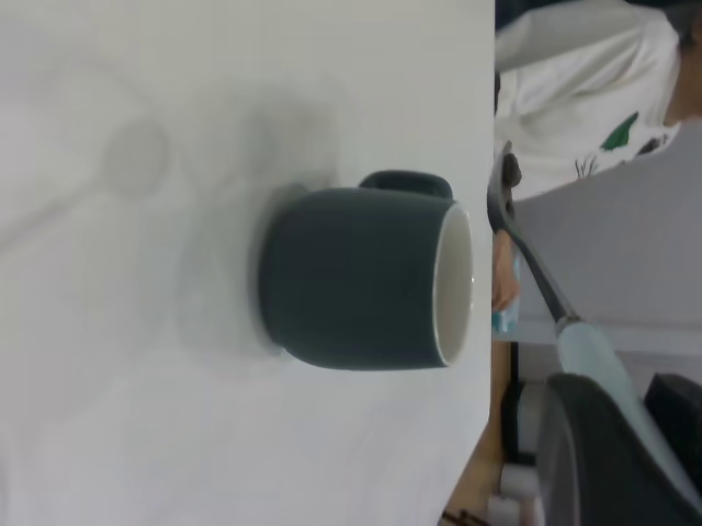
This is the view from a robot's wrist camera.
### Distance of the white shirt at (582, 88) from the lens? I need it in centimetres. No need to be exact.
108

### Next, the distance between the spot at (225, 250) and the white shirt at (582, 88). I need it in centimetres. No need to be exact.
93

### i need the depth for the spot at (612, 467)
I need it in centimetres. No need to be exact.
9

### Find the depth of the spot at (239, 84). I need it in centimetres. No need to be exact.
31

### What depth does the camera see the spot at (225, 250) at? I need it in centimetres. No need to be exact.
30

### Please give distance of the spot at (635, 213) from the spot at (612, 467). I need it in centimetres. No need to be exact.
155

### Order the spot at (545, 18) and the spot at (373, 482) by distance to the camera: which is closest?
spot at (373, 482)

